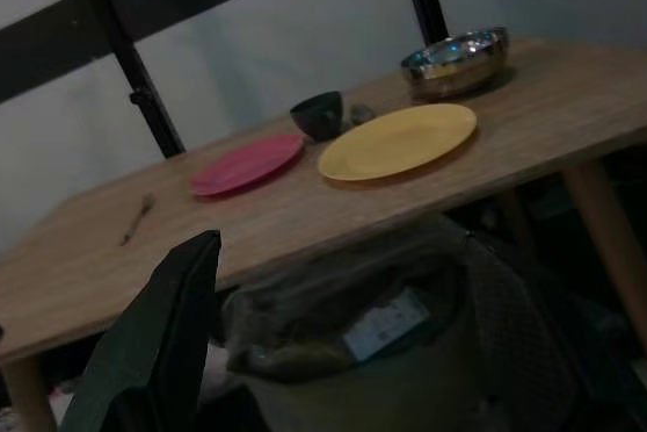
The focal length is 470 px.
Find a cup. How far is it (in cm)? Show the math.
Location: (317, 115)
Edge pixels: (297, 126), (342, 111)
Apparent span = √((342 − 297)² + (126 − 111)²) = 47 px
Actual span ≈ 7.3 cm
Depth = focal length × actual span ÷ apparent span = 470 × 7.3 ÷ 47 = 73.0 cm
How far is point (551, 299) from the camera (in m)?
0.08
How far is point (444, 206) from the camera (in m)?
0.44
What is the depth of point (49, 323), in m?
0.56
